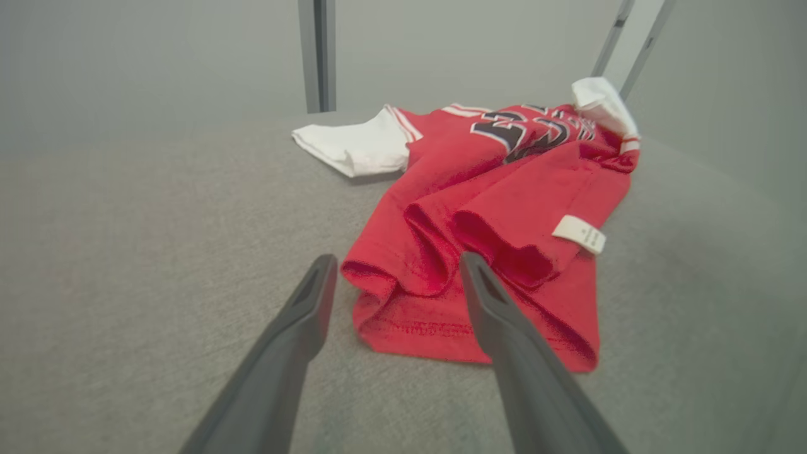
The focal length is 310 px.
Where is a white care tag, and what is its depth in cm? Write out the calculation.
Location: (572, 229)
Edge pixels: (559, 223), (603, 244)
Span in the image = √((603 − 559)² + (244 − 223)²) = 49 px
Physical span ≈ 3.0 cm
Depth = focal length × physical span / span in the image = 310 × 3.0 / 49 = 19.0 cm
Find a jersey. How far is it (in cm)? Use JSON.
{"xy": [517, 166], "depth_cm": 24.2}
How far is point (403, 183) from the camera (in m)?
0.18
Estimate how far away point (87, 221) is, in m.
0.18
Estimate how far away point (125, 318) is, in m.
0.14
